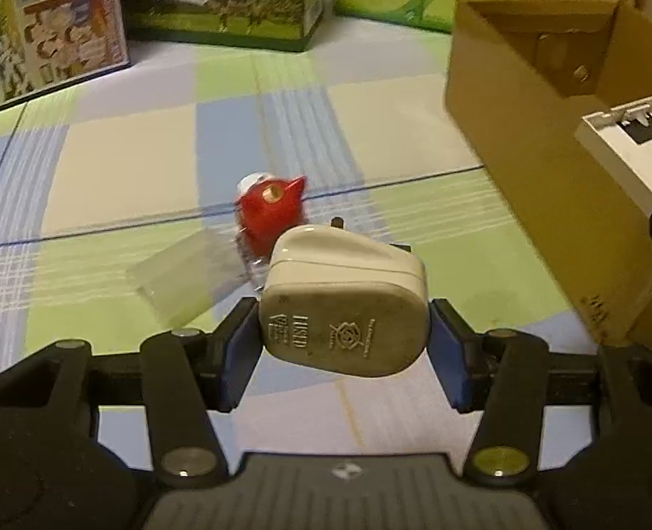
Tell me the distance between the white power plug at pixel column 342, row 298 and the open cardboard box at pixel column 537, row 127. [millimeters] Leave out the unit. 296
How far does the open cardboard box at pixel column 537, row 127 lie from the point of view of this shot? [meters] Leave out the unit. 0.365
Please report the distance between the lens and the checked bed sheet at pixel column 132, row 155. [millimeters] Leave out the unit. 489
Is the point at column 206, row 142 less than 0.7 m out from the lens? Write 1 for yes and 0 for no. 1
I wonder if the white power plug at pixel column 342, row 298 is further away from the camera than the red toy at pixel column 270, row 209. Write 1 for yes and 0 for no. 0
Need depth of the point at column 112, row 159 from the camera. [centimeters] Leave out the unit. 48.4
